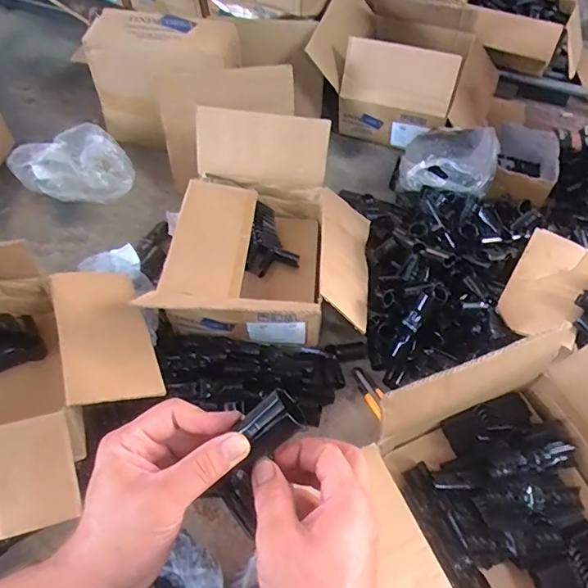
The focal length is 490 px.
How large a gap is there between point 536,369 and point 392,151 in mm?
797

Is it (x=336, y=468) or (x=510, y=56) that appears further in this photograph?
(x=510, y=56)

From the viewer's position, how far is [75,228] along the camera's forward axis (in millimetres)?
1140

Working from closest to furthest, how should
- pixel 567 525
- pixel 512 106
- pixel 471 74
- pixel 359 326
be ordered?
pixel 567 525 < pixel 359 326 < pixel 471 74 < pixel 512 106

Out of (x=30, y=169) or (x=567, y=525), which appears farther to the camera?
(x=30, y=169)

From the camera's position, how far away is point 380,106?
1.27 m

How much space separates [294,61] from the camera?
1.21 meters

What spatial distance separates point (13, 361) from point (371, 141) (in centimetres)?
100.2

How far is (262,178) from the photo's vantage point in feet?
3.39

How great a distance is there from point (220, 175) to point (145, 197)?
243 millimetres

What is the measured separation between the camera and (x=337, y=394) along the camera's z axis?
86.8 centimetres

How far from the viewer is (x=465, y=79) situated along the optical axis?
132.2 centimetres

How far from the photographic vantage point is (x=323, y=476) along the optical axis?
328 millimetres

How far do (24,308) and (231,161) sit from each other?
0.48m

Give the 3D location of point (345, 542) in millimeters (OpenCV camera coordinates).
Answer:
(30, 143, 284)

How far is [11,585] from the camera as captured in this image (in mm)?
300

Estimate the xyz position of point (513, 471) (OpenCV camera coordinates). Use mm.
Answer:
(314, 254, 706)

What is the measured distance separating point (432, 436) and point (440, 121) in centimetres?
81.0

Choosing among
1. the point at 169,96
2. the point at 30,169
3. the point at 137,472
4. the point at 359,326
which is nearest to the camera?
the point at 137,472

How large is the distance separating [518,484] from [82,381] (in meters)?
0.64

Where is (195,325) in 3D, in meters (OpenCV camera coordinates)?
(-0.172, 0.055, 0.859)

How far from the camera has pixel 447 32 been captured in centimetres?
137.4

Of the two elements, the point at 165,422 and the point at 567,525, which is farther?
the point at 567,525
